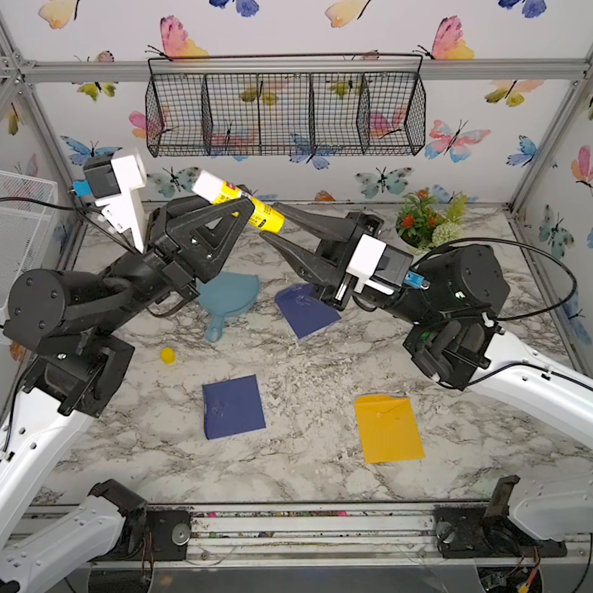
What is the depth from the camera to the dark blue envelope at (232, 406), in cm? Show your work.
Edges: (204, 412), (261, 401)
Physical size ≈ 11.3 cm
Size in pixels = √((261 - 204)² + (412 - 401)²) = 58 px
Focal length ≈ 460 px
Depth = focal length · physical size / size in pixels = 460 · 11.3 / 58 = 89.6 cm
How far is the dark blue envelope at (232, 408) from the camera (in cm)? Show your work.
Edges: (226, 380), (237, 435)
Physical size ≈ 10.5 cm
Size in pixels = √((237 - 226)² + (435 - 380)²) = 56 px
Depth = focal length · physical size / size in pixels = 460 · 10.5 / 56 = 86.2 cm
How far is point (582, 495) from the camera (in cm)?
53.2
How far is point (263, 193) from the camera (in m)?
1.26
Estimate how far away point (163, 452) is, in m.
0.84
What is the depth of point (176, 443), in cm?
85.2
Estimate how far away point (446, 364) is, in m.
0.48
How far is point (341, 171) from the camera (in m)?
1.20
